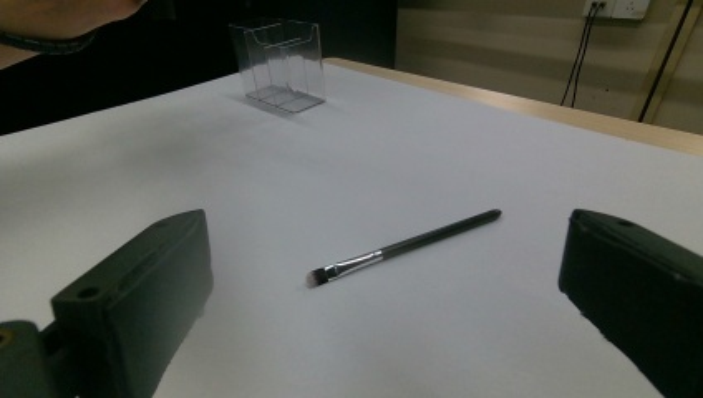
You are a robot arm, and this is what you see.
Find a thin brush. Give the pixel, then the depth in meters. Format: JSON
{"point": [407, 246], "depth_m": 0.253}
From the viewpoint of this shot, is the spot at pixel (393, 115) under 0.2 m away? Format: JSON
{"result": false}
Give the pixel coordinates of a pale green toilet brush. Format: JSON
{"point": null}
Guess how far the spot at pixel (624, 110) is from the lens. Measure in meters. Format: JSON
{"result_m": 1.279}
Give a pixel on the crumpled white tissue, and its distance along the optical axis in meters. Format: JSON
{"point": null, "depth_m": null}
